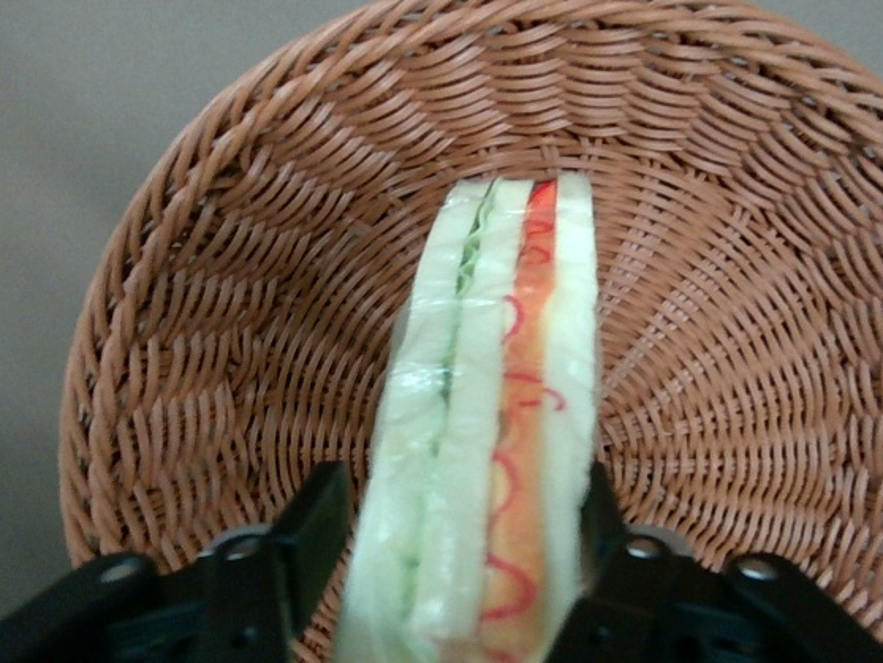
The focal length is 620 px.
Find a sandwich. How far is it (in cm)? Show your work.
Pixel: (489, 442)
Edges: (379, 407), (594, 438)
Apparent size = √((594 - 379)² + (438 - 407)²) = 217 px
True size ≈ 5.1 cm
Distance from the camera = focal length × true size / apparent size = 620 × 5.1 / 217 = 14.6 cm
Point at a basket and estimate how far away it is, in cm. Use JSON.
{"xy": [823, 299], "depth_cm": 21.9}
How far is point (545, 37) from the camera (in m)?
0.173
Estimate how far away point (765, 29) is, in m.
0.165
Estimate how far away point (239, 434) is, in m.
0.221
